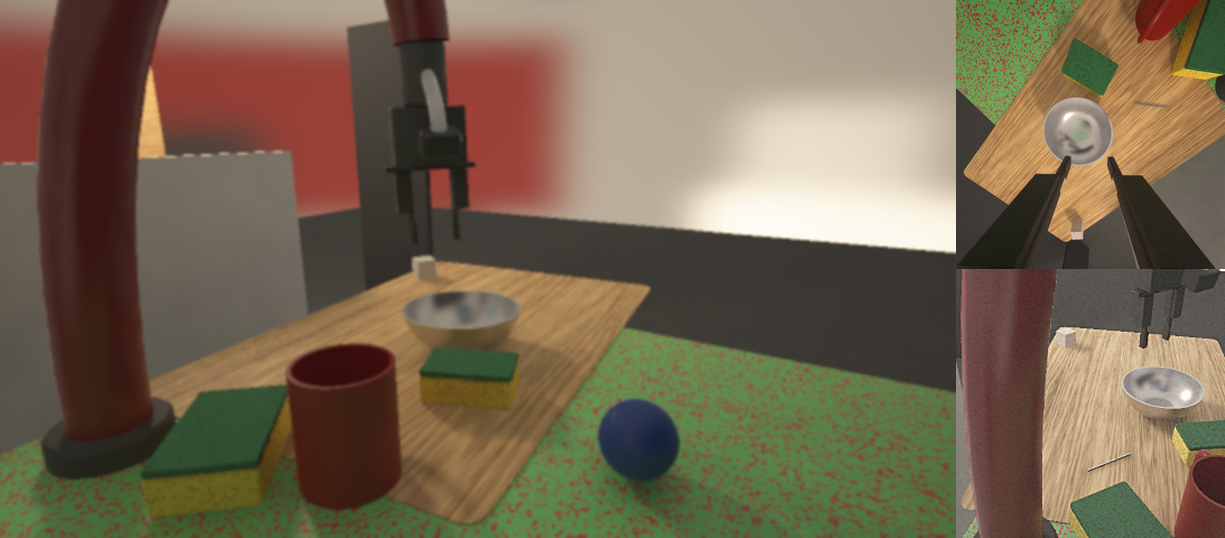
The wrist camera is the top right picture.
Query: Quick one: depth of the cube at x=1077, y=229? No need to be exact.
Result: roughly 11 inches
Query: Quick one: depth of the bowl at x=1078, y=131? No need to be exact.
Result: roughly 9 inches
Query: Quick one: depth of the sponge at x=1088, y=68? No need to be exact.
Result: roughly 6 inches
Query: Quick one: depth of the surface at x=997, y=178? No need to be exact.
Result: roughly 11 inches
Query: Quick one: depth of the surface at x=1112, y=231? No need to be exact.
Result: roughly 49 inches
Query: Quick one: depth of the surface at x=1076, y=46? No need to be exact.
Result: roughly 6 inches
